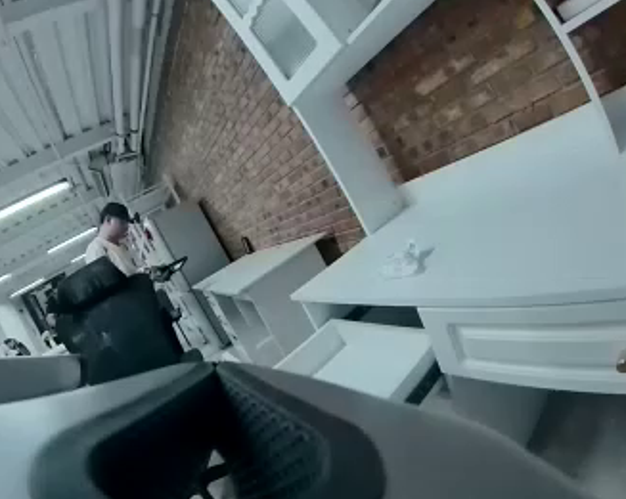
which one closer to camera, the point at column 125, row 282 or the point at column 201, row 316?
[A] the point at column 125, row 282
[B] the point at column 201, row 316
Answer: A
So how far away from us is the point at column 324, row 56 in this picture?
[A] 15 inches
[B] 28 inches
[C] 53 inches
[D] 101 inches
Answer: B
hey which is further back, the point at column 368, row 4 or the point at column 152, row 329
[A] the point at column 152, row 329
[B] the point at column 368, row 4
Answer: A
What depth does the camera see the point at column 22, row 264 at?
[A] 33 inches
[B] 63 inches
[C] 119 inches
[D] 227 inches
Answer: C
How far does the point at column 217, row 262 lie from the point of view of this shot?
[A] 72 inches
[B] 109 inches
[C] 47 inches
[D] 31 inches
Answer: B
What's the distance between the point at column 201, row 316 and the point at column 125, row 282?
[A] 117 inches
[B] 64 inches
Answer: B
How far apart, point to point, are the point at column 324, row 56 and the point at column 152, row 329?
[A] 24 inches
[B] 12 inches
[C] 48 inches
Answer: C
